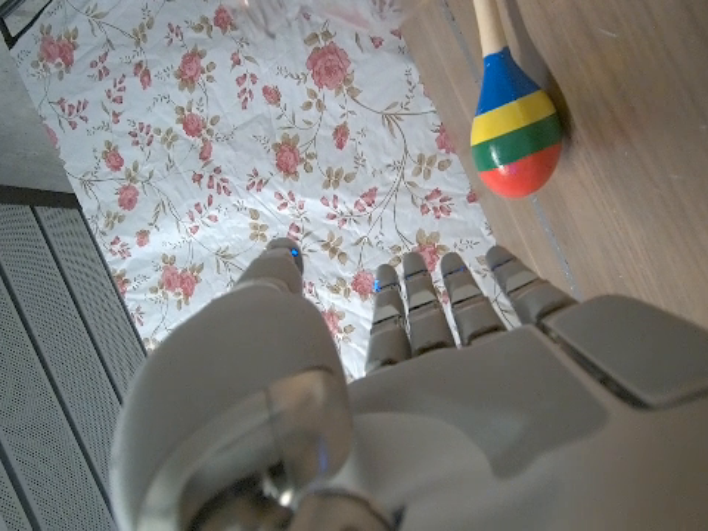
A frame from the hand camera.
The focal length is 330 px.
Query: Give the 3D distance separating the surface at (540, 261) and the surface at (459, 71). Give it in centimeters. Return JSON.
Result: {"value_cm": 22.7}
Query: Estimate how far from the lens the surface at (540, 261) is. Give it in centimeters. Return JSON.
Result: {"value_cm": 39.3}
Query: Which of the two, the surface at (459, 71) or the surface at (522, 56), is further from the camera? Return JSON.
Result: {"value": "surface at (459, 71)"}
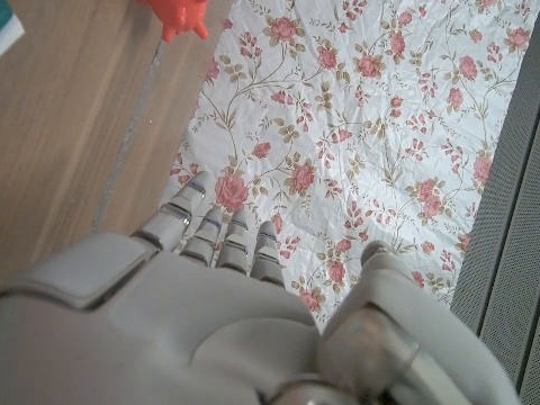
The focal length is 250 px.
Query: Give the 3D distance separating the surface at (122, 165) and the surface at (150, 24). Give it in centimeters. Return JSON.
Result: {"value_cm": 14.5}
Query: Estimate how far from the lens the surface at (498, 333) is. Give it in centimeters. Return JSON.
Result: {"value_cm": 120.3}
Query: Which of the two, the surface at (161, 142) or the surface at (150, 24), is further from the camera? Return JSON.
Result: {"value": "surface at (161, 142)"}
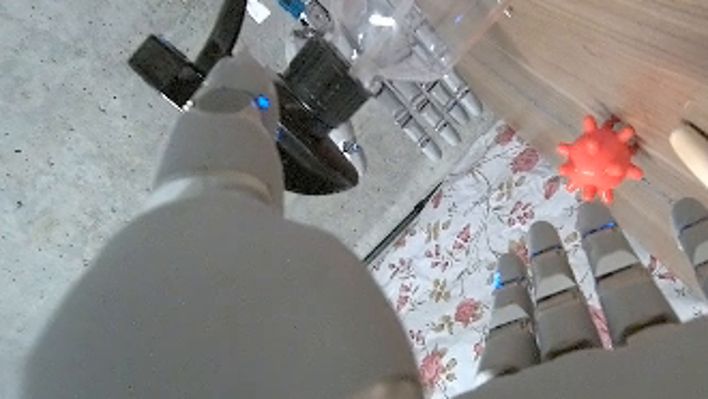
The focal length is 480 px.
Query: Give the 3D distance separating the surface at (485, 247) and the surface at (421, 333). Give it in centimeters. Return JSON.
Result: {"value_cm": 19.9}
Query: Estimate how far from the lens the surface at (322, 204) is. Give it in centimeters. Return JSON.
Result: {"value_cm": 111.5}
Query: Which of the two, the surface at (485, 247) or the surface at (402, 168), is further from the camera? Return JSON.
Result: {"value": "surface at (402, 168)"}
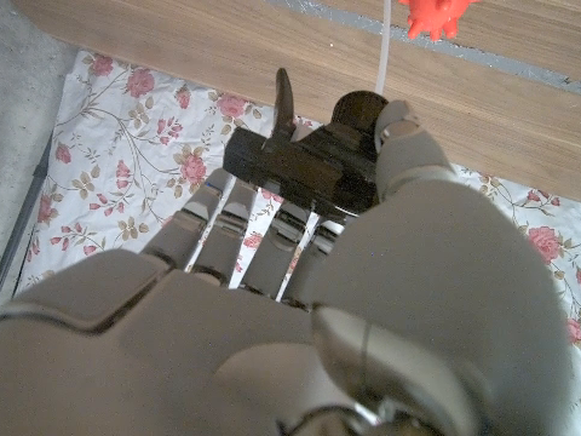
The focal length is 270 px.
Query: Give the 3D distance separating the surface at (550, 23) and the surface at (541, 131). Give it in centimeters. Return JSON.
Result: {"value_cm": 21.0}
Query: Estimate how far from the lens the surface at (550, 23) is. Give it in centimeters. Return JSON.
Result: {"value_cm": 29.4}
Query: Which of the two, the surface at (541, 131) or the surface at (541, 247), is further from the camera? Return JSON.
Result: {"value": "surface at (541, 247)"}
